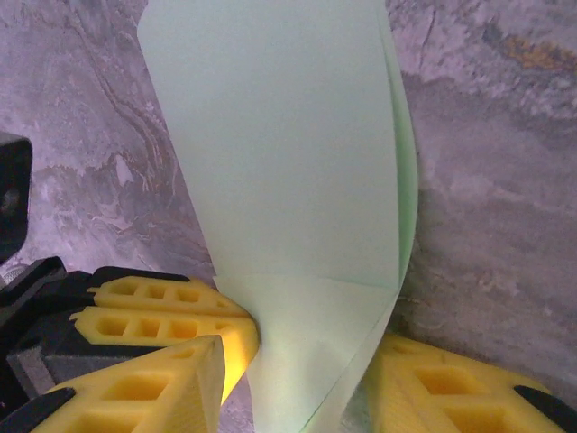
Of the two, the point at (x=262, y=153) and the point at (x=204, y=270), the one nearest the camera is the point at (x=262, y=153).
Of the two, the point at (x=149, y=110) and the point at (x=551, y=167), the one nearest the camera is the point at (x=551, y=167).
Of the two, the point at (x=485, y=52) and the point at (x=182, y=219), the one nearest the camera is the point at (x=485, y=52).
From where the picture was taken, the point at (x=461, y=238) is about 8 centimeters away.
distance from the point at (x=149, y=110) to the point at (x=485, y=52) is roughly 14 centimeters
